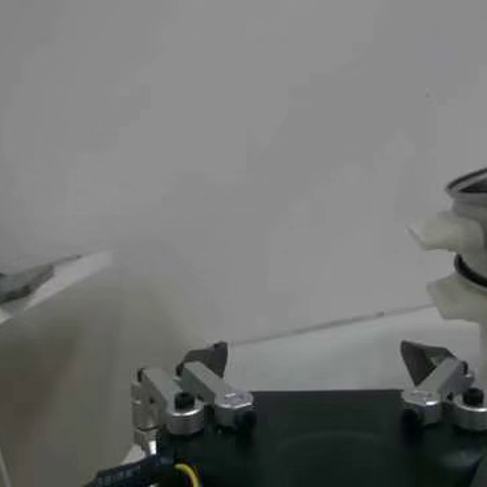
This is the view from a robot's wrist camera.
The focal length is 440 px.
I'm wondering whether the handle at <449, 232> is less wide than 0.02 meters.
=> No.
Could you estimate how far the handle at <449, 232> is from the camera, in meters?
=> 0.345 meters from the camera.
